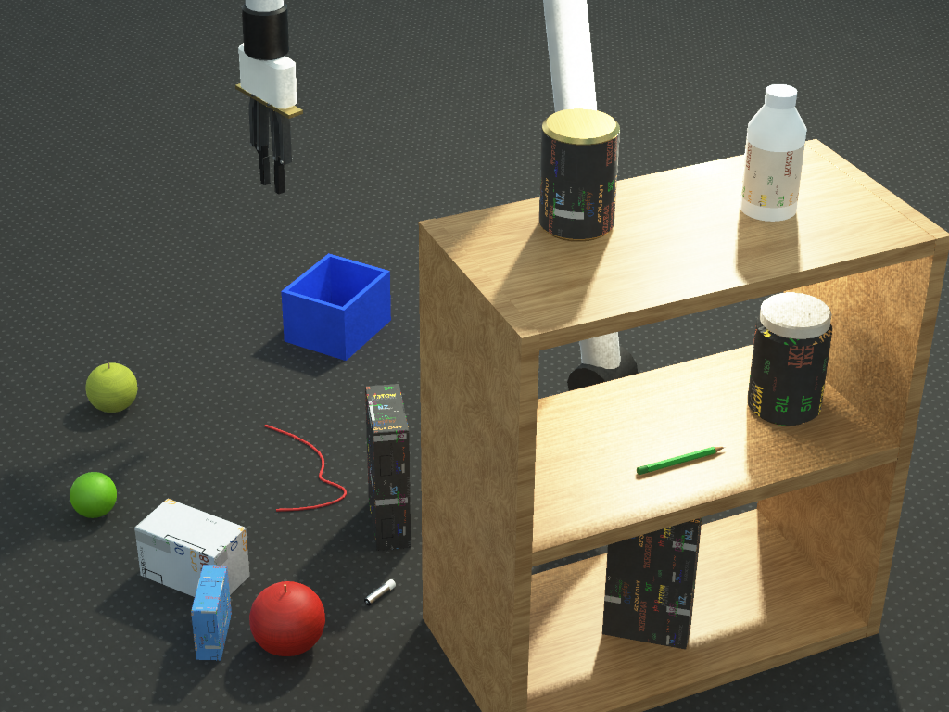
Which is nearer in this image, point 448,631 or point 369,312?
point 448,631

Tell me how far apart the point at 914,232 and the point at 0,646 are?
109.1 cm

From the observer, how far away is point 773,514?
208.4 cm

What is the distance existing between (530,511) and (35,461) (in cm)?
85.9

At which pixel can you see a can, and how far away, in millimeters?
(578, 174), 1614 millimeters

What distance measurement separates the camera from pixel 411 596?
200.3cm

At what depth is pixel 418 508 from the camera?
2142 millimetres

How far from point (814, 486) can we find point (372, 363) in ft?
2.314

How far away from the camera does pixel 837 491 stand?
6.357 feet

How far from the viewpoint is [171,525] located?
1.992m

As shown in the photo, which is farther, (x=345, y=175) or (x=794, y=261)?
(x=345, y=175)

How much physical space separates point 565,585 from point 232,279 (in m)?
0.867

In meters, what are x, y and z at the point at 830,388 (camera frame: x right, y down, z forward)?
(0.394, 0.036, 1.895)

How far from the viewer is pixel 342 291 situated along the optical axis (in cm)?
252.4

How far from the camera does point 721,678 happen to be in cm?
187.8

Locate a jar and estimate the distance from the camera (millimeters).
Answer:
(790, 359), 1783 millimeters

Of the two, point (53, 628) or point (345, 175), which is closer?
point (53, 628)

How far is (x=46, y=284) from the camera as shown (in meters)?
2.593

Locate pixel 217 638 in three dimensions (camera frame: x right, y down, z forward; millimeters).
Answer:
(-284, 311, 1891)
